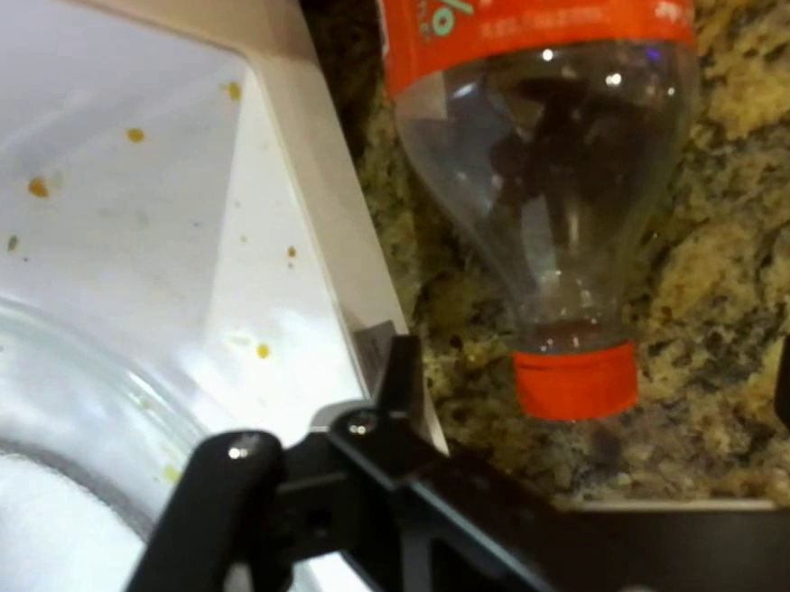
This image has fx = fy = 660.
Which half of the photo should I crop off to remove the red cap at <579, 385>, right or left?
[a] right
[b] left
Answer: a
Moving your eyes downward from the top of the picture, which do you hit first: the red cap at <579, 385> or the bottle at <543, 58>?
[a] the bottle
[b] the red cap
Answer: a
